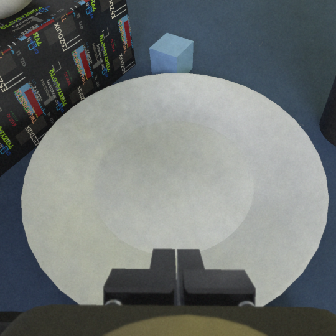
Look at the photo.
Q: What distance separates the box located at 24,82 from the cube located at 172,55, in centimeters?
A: 13.2 cm
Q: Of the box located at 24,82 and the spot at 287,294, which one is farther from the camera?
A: the box located at 24,82
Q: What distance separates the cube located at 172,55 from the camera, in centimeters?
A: 28.0 cm
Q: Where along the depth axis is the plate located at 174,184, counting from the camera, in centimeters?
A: 22.7 cm
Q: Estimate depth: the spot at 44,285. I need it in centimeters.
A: 19.1 cm
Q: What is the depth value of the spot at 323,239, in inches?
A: 7.9 in
